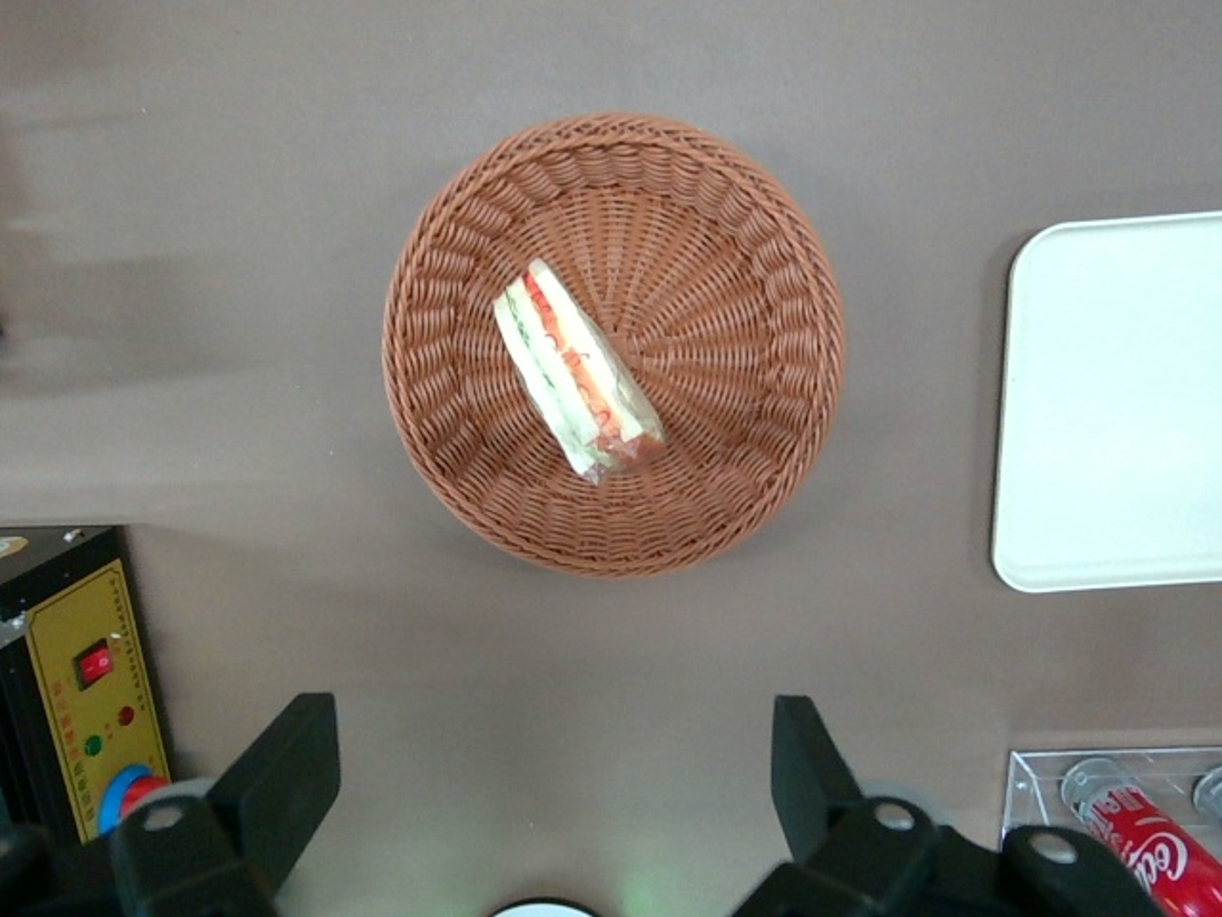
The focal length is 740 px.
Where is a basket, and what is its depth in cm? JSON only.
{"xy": [743, 268], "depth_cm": 49.4}
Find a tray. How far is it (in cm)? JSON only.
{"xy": [1117, 402], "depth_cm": 51.9}
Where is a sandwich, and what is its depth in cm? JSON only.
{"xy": [575, 371], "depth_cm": 42.8}
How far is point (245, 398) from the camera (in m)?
0.536
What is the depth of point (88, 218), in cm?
50.4
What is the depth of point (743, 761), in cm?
60.7
